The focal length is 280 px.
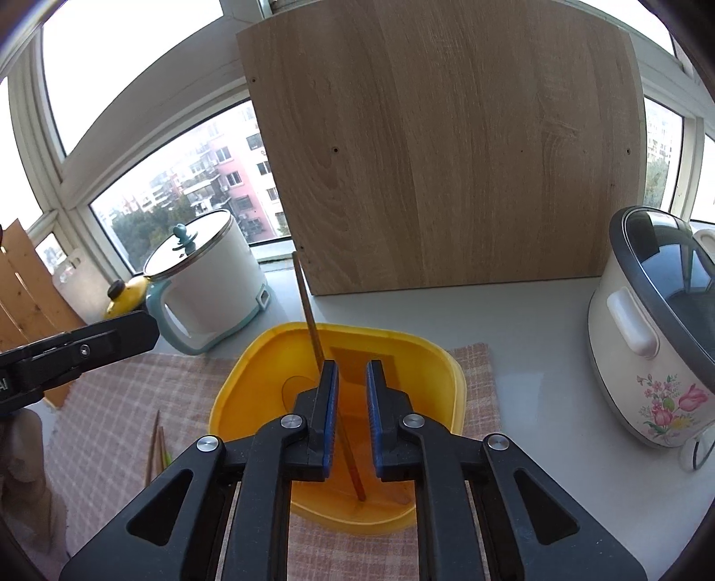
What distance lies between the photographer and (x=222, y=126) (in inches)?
14.66

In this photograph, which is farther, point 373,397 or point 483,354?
point 483,354

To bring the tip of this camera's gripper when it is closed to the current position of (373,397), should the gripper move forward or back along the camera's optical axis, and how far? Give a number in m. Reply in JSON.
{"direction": "back", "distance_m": 0.036}

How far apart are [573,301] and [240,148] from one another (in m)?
0.59

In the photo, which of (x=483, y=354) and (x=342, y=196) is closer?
(x=483, y=354)

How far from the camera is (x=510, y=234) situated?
310mm

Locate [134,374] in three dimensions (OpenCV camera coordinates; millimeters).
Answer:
(-416, 147, 387)

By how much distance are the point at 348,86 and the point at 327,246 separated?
211 mm

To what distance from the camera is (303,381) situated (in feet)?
0.70

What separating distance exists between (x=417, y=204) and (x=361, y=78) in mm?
168

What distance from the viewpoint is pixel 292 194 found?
0.33 metres

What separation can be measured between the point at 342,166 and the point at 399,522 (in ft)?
1.09

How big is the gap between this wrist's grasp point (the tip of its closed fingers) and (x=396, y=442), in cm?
5.8

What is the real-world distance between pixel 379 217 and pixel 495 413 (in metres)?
0.26

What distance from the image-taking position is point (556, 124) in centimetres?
20.9

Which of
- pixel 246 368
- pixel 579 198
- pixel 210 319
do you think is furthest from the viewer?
pixel 210 319

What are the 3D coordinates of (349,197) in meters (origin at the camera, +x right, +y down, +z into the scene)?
(-0.004, -0.123, 0.324)

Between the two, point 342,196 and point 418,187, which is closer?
point 418,187

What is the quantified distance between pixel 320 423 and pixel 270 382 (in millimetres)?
131

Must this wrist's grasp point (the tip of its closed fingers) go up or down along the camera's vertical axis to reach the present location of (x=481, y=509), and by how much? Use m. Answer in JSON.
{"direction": "down", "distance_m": 0.021}

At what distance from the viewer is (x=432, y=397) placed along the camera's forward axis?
0.548 feet

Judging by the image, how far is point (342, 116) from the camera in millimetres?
264

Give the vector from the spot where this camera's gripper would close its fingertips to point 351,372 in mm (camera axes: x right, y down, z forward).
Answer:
(-2, 22, 79)

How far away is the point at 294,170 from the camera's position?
1.025 feet

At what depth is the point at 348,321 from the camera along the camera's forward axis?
37.4cm

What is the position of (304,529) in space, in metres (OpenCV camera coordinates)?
(-0.046, 0.221, 0.190)

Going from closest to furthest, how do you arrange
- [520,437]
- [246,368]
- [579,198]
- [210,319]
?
[246,368]
[520,437]
[579,198]
[210,319]
